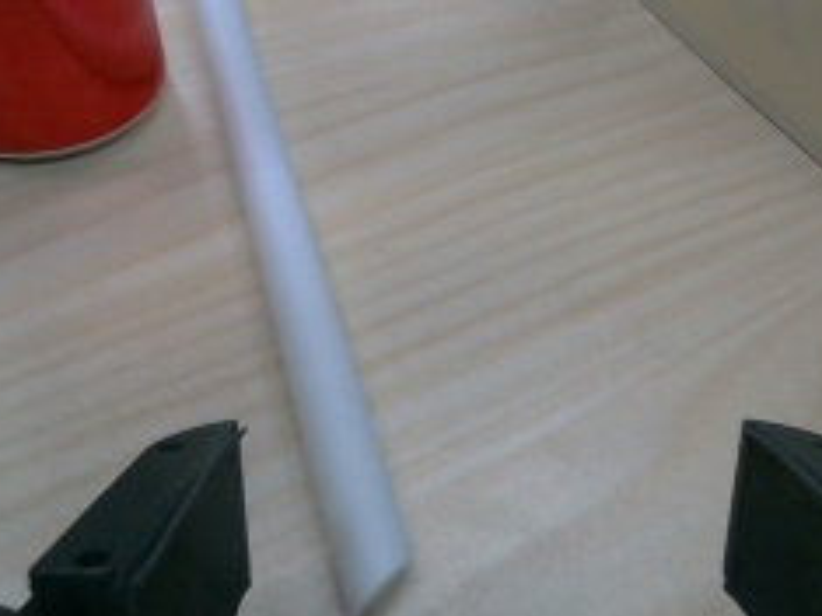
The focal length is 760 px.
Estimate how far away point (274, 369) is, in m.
0.145
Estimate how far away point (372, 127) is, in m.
0.183
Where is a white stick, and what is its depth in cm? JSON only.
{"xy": [355, 484], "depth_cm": 12.9}
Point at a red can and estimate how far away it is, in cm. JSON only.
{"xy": [29, 78], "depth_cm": 14.9}
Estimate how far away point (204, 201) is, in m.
0.165
